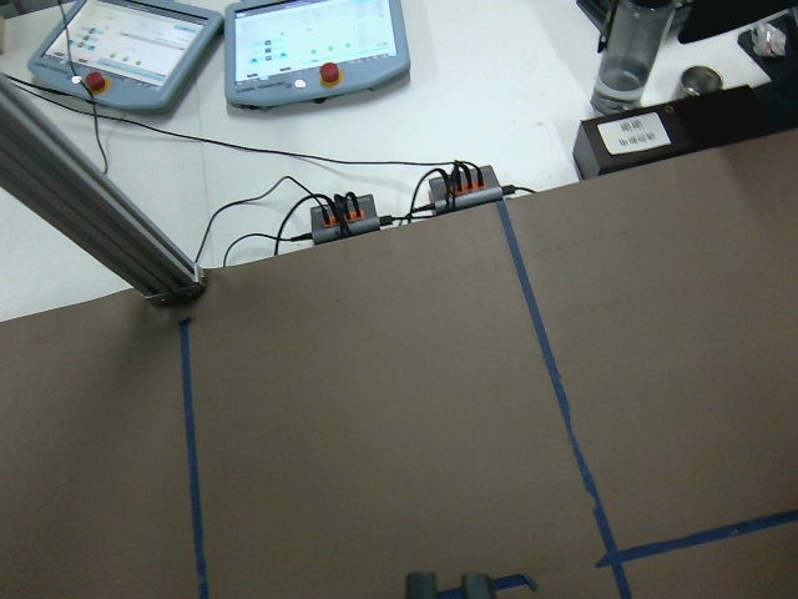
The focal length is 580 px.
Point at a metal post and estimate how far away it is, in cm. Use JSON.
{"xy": [86, 201], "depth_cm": 51.2}
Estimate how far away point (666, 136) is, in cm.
75.0
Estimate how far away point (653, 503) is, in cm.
55.3
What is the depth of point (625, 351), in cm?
61.2
